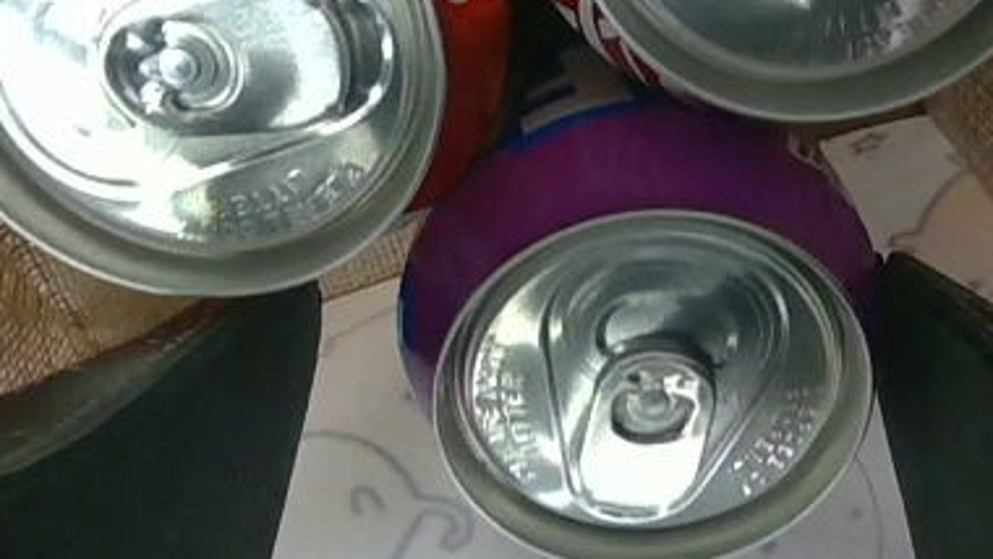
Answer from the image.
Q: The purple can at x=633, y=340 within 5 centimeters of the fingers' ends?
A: Yes
